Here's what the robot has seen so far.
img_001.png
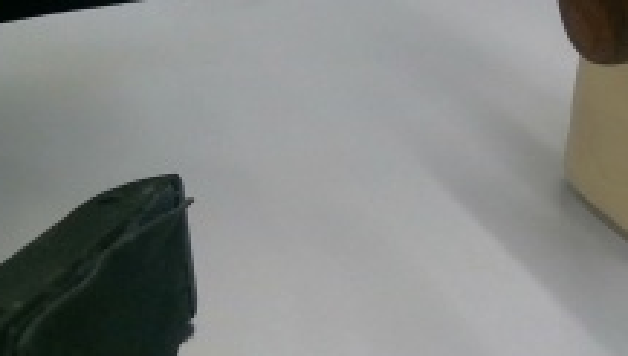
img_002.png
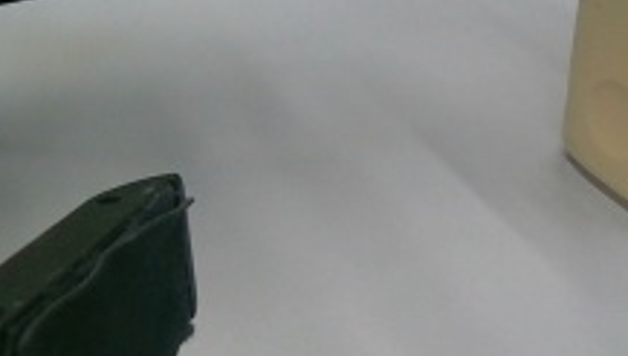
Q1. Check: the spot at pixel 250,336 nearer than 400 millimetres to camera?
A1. Yes

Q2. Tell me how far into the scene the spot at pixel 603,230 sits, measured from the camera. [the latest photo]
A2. 249 millimetres

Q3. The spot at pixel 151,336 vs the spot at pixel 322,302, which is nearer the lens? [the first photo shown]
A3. The spot at pixel 151,336

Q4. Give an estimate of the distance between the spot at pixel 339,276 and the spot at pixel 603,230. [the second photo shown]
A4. 111 millimetres

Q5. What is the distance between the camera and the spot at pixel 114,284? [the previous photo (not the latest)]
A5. 76 millimetres

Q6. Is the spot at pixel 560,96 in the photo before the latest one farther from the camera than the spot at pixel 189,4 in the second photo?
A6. No

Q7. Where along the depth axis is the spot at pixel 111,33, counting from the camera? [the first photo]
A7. 484 millimetres

